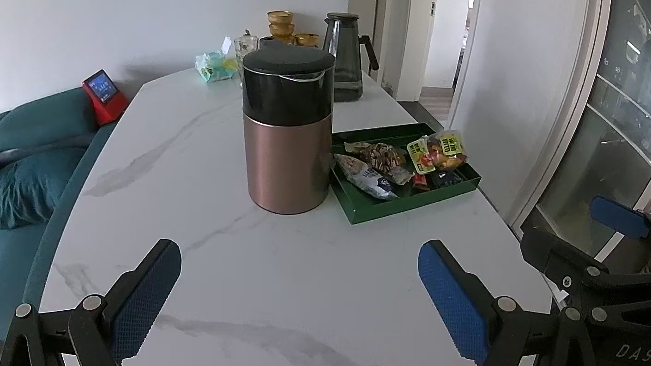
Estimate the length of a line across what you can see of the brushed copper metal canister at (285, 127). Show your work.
Physical size ≈ 12.6 cm
Edge pixels: (243, 126), (331, 129)
Apparent size = √((331 - 243)² + (129 - 126)²) = 88 px
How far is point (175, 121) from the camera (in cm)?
70.3
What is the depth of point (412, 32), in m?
2.210
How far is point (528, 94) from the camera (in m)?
1.063
